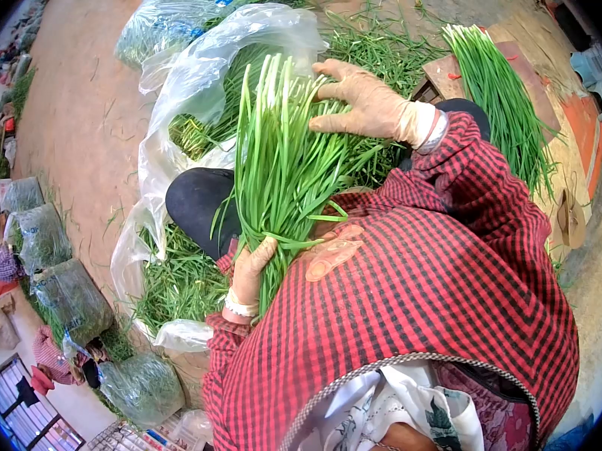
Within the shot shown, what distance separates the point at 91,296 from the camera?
996 mm

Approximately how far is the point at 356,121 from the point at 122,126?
47.37 inches

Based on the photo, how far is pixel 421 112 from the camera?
0.667ft

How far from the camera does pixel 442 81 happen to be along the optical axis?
0.361 m

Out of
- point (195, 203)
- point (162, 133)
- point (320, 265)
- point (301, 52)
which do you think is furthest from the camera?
point (162, 133)

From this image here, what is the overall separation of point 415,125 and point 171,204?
0.416 m

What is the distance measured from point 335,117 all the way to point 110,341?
209.9 cm

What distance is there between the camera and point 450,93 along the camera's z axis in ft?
1.198

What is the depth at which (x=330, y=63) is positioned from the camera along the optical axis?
0.853 feet

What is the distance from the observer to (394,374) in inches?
4.73

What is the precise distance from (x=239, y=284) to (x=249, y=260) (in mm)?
40

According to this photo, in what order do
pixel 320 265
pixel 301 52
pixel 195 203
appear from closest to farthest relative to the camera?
pixel 320 265 < pixel 195 203 < pixel 301 52

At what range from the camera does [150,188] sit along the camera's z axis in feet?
1.518

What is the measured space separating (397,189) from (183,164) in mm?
612

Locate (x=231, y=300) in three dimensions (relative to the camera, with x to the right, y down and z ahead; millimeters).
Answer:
(-103, 111, 317)

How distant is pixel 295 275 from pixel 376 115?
0.210 m

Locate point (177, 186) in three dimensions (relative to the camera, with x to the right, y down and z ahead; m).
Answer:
(-0.237, -0.076, 0.394)

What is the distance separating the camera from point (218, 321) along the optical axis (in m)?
0.315

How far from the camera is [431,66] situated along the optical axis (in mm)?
359

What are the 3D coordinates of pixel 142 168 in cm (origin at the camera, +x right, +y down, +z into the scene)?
(-35.7, -13.0, 42.2)

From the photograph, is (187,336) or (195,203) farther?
(187,336)
